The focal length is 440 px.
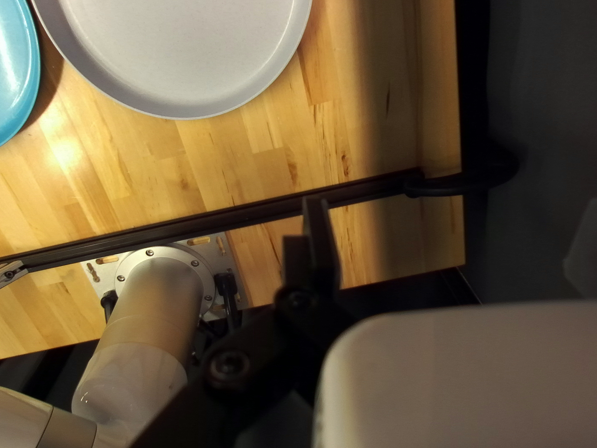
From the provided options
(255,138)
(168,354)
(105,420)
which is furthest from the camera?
(255,138)

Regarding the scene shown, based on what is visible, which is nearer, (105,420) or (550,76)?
(105,420)

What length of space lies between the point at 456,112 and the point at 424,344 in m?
0.45

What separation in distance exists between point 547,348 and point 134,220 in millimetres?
500

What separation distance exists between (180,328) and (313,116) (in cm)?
25.9

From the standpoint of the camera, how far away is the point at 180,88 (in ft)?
1.44

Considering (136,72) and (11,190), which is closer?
(136,72)

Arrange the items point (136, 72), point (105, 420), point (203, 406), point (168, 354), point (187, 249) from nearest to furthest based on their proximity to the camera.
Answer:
1. point (203, 406)
2. point (105, 420)
3. point (168, 354)
4. point (136, 72)
5. point (187, 249)

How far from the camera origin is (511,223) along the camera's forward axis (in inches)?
23.26

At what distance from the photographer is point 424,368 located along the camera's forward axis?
0.231ft

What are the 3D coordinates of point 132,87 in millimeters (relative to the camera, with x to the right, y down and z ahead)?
(-168, -138, 434)

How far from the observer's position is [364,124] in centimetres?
47.7

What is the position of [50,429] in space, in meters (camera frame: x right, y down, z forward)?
(-0.170, 0.142, 0.292)

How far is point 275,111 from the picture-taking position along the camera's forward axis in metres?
0.46

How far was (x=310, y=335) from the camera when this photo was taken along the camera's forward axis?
94 mm

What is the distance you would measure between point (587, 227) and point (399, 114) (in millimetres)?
347

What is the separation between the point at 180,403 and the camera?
0.286 ft

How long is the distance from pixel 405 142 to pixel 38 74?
379 millimetres

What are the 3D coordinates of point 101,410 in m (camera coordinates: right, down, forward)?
(-0.153, 0.145, 0.333)

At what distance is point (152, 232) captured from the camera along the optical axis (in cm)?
51.9

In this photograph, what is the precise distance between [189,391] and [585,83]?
0.45 meters

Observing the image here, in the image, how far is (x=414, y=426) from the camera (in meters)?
0.06

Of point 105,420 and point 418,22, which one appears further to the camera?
point 418,22
